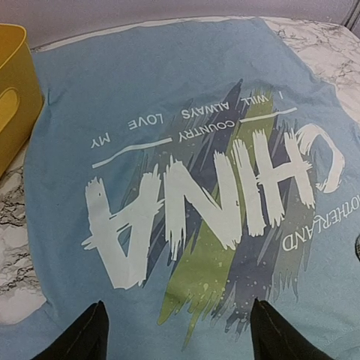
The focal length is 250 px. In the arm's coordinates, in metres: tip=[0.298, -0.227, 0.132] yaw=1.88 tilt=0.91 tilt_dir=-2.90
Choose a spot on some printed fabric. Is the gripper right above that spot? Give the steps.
Printed fabric: pixel (180, 188)
Where the gripper would land: (167, 311)
Gap right in the image ≈ 0.012 m
Gap up in the image ≈ 0.119 m
Image right, in the arm's axes = (cos(yaw), sin(yaw)) = (cos(1.88), sin(1.88)) = (-0.304, 0.953)
Image up, in the arm's axes = (-sin(yaw), cos(yaw)) = (-0.953, -0.304)
Move = gap right × image right + gap up × image up = 0.012 × (-0.304, 0.953) + 0.119 × (-0.953, -0.304) = (-0.117, -0.025) m
New position = tip + move = (0.298, -0.227) + (-0.117, -0.025) = (0.181, -0.252) m
Distance to move = √((-0.117)² + (-0.025)²) = 0.120 m
Lined up (within 0.02 m)? 0.120 ≥ 0.02, so no
